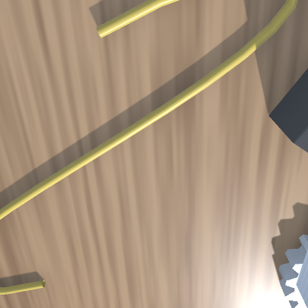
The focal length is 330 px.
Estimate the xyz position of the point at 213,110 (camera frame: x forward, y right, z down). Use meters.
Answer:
(0.126, 0.022, -0.016)

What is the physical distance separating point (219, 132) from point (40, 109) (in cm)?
6.9

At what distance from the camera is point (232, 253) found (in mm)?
156

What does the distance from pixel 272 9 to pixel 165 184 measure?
0.247 ft

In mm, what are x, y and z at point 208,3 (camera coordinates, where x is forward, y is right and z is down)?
(110, 18, -49)

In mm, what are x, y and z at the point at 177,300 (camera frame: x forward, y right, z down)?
(170, 13, 76)

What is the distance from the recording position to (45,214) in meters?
0.15

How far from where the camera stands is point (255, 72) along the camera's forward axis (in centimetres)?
12.0

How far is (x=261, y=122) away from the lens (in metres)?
0.13

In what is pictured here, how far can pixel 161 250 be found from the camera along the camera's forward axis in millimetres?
155

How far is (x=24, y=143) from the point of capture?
133mm

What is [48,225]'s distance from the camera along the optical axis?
0.15m

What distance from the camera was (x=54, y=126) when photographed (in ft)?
0.42

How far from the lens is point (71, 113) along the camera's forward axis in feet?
0.42
